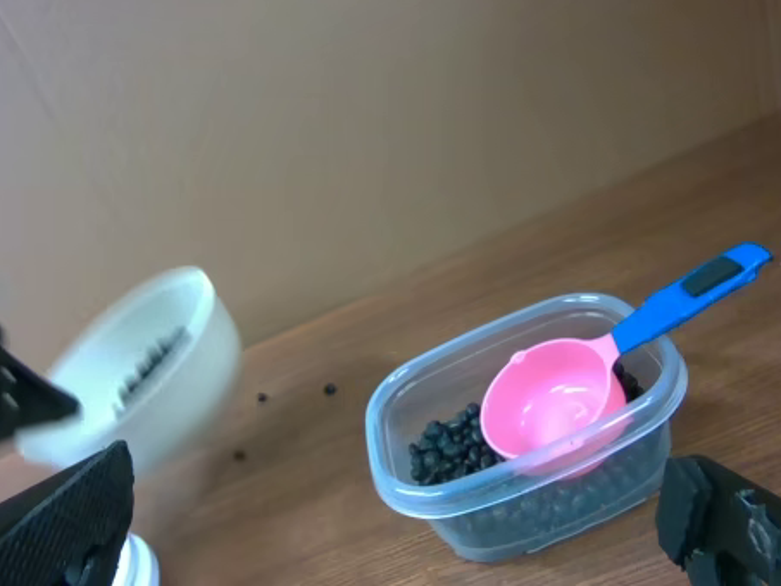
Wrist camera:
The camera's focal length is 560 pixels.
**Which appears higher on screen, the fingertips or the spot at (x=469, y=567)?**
The fingertips are higher in the picture.

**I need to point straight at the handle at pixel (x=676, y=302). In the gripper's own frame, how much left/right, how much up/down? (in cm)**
The gripper should go 12.5 centimeters right and 4.8 centimeters down.

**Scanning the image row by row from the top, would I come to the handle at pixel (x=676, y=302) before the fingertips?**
Yes.

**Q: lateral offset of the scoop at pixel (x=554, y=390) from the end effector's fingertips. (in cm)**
About 7.9 centimeters right.

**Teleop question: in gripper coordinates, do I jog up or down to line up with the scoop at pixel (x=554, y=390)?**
To aim directly at the scoop at pixel (x=554, y=390), the end effector must shift, in its own frame, down.

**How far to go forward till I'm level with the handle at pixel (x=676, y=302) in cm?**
About 15.9 centimeters, forward only.

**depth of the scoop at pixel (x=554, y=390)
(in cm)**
Close to 30.1 centimeters.

